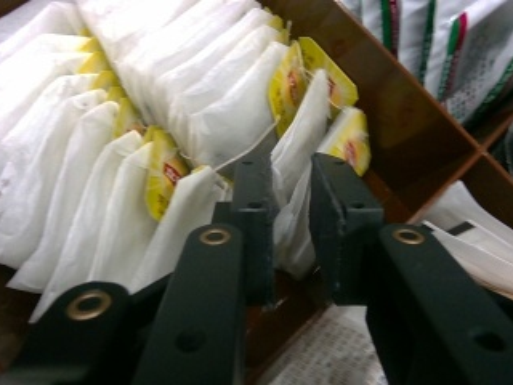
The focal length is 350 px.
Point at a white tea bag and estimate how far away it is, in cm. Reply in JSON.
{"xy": [92, 133], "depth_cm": 10.0}
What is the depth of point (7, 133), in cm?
9.5
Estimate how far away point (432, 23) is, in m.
0.111
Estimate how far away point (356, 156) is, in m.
0.119
